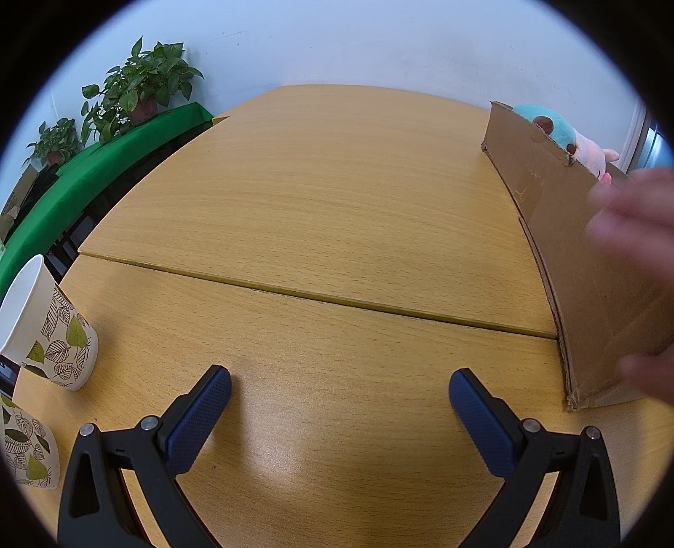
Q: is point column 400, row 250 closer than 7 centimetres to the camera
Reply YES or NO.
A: NO.
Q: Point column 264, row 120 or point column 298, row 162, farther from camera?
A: Point column 264, row 120.
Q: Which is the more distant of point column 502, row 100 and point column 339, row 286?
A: Point column 502, row 100.
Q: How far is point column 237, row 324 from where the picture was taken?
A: 13 centimetres.
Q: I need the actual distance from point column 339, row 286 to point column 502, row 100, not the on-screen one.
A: 86 centimetres.
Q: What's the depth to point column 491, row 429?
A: 7 centimetres.
